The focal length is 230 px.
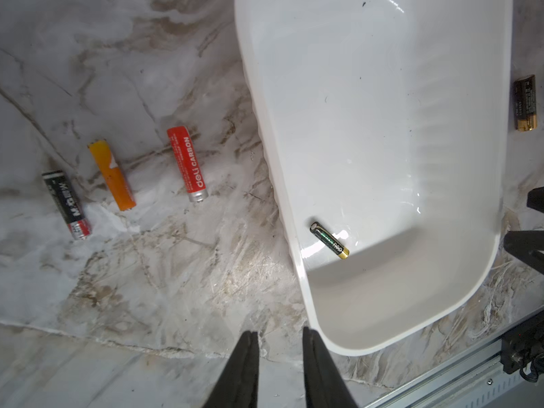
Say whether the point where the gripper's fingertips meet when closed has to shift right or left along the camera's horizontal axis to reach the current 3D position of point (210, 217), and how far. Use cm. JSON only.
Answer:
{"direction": "left", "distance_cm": 5.3}

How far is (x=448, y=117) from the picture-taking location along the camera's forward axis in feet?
0.573

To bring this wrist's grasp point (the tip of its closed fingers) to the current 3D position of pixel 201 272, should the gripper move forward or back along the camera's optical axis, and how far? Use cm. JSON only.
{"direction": "forward", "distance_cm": 9.7}

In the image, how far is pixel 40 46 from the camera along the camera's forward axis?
0.466ft

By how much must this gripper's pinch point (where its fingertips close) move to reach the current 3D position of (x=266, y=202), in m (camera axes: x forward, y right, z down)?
(0.098, -0.009, -0.054)

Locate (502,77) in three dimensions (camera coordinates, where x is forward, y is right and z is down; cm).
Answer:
(14.0, 14.4, -7.4)

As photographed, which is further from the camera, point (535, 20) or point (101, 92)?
point (535, 20)

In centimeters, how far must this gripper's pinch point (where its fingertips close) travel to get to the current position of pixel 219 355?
14.8

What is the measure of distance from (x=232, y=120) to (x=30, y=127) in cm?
12.1

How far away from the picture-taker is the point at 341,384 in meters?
0.063

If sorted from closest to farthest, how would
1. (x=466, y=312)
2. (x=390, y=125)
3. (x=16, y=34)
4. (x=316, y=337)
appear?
(x=316, y=337) → (x=16, y=34) → (x=390, y=125) → (x=466, y=312)

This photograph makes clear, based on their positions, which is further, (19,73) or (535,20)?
(535,20)

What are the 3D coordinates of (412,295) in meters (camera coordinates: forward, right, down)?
(0.188, 0.121, 0.073)

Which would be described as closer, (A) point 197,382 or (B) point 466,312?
(A) point 197,382

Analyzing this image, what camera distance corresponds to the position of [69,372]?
0.181 metres

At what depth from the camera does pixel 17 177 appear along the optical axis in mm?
151

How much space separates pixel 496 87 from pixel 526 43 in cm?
15.4

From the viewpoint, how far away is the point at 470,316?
0.934ft

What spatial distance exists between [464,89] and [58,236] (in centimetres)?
29.8

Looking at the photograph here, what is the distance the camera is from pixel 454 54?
16.0 centimetres

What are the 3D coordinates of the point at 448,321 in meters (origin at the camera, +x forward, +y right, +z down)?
(0.276, 0.225, 0.140)

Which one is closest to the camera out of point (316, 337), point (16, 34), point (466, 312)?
point (316, 337)

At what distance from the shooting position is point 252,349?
0.080 meters

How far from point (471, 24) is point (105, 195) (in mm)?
266

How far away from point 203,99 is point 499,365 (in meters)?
0.519

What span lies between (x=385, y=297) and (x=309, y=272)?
0.224 feet

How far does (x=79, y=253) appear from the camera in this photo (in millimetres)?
167
